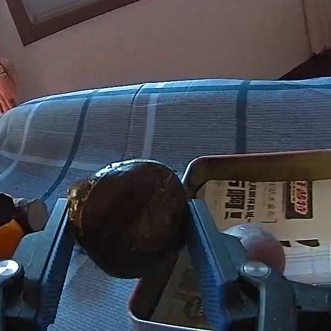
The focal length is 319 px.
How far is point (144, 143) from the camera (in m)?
0.36
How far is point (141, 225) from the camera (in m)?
0.10
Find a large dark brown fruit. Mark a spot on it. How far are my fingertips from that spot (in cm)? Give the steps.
Where the fingertips would meet: pixel (130, 213), depth ≈ 12.9 cm
Large dark brown fruit: pixel (130, 217), depth ≈ 10.0 cm
Ahead = object depth − fingertip depth = 10.0 − 12.9 = -2.9 cm
Right of the fingertips ≈ 0.0 cm
Down from the fingertips ≈ -0.7 cm
Straight-line distance = √(ahead² + right² + down²) = √((-2.9)² + 0.0² + (-0.7)²) = 3.0 cm
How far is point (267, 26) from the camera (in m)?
1.79
